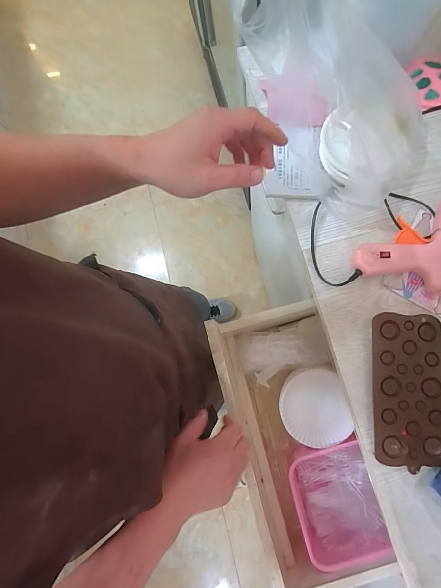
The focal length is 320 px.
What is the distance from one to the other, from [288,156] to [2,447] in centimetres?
50.3

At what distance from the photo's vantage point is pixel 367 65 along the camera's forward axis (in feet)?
1.495

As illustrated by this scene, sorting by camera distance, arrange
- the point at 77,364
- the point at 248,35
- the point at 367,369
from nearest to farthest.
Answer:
the point at 77,364 < the point at 248,35 < the point at 367,369

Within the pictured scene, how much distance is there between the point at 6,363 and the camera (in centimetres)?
20.3

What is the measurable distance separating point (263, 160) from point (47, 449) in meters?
0.329

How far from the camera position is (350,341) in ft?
1.448

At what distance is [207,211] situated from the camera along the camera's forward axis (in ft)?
5.372

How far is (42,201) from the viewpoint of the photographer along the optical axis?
1.202 ft

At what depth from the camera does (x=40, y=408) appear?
215 millimetres

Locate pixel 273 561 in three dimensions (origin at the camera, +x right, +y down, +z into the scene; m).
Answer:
(0.077, 0.377, 0.414)

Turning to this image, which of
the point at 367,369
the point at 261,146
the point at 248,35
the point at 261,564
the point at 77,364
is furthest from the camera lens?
the point at 261,564

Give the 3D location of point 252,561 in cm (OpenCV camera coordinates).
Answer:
(13.4, 105.3, 116.7)

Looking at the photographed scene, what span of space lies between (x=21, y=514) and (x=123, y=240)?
4.854 feet

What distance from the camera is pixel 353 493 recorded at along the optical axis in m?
0.486

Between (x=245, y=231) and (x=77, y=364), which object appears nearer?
(x=77, y=364)

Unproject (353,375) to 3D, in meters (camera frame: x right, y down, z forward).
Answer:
(0.197, 0.120, 0.429)

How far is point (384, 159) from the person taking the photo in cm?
45.4

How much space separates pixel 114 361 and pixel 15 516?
0.342ft

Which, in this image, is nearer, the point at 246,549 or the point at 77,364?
the point at 77,364

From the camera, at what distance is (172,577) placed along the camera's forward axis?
1194 mm

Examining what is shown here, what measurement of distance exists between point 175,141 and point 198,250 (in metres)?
1.198

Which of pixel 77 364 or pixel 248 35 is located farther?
pixel 248 35

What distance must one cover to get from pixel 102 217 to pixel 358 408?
1.527 metres
